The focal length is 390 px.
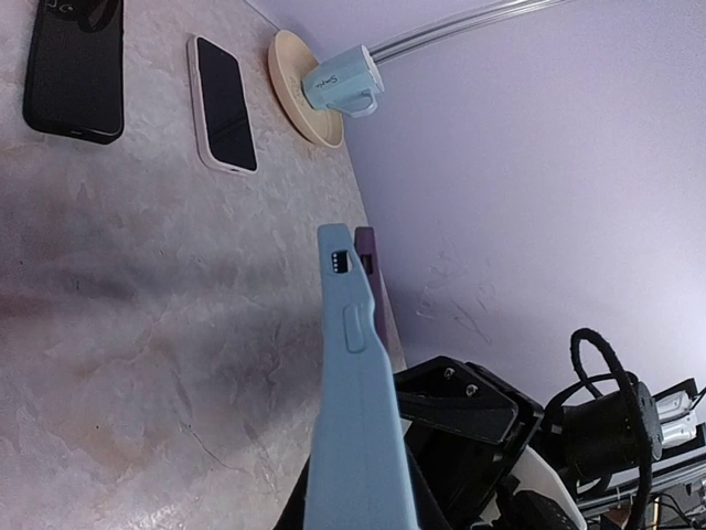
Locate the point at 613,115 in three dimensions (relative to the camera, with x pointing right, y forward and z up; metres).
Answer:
(0.496, 0.592, 0.287)

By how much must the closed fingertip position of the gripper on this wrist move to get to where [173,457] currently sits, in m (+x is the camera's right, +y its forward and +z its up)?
(-0.114, 0.111, -0.069)

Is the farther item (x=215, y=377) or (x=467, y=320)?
(x=467, y=320)

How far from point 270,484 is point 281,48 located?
21.40 inches

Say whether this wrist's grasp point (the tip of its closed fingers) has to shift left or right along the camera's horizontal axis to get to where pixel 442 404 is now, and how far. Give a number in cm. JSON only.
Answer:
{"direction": "right", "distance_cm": 4.1}

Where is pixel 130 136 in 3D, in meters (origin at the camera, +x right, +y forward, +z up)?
(-0.161, 0.239, 0.093)

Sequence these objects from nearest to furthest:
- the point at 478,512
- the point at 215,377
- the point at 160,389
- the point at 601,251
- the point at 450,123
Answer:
the point at 478,512 → the point at 160,389 → the point at 215,377 → the point at 601,251 → the point at 450,123

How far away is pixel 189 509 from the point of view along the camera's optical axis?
198mm

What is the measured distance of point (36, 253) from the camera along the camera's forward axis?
158mm

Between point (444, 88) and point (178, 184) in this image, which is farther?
point (444, 88)

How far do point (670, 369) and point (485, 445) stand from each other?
0.657 meters

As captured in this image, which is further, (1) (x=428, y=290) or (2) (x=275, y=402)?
(1) (x=428, y=290)

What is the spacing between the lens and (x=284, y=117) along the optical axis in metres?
0.489

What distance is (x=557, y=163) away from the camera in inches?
25.22

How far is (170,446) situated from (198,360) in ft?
0.215

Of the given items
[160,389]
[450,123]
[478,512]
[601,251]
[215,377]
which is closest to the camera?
[478,512]

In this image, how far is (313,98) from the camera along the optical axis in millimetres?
557

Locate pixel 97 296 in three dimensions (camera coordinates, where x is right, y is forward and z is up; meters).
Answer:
(-0.148, 0.191, -0.018)

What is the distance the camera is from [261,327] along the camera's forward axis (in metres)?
0.331

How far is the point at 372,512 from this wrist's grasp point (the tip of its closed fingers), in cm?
5.4

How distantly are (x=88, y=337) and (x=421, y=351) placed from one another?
64.4 centimetres

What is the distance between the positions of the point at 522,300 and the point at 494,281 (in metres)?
0.064

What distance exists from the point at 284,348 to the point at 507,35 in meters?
0.742

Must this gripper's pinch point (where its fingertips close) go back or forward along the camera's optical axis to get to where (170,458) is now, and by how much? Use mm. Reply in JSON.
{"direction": "forward", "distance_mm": 108}

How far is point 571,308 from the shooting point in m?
0.636

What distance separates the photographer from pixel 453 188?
28.27 inches

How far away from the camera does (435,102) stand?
2.399 feet
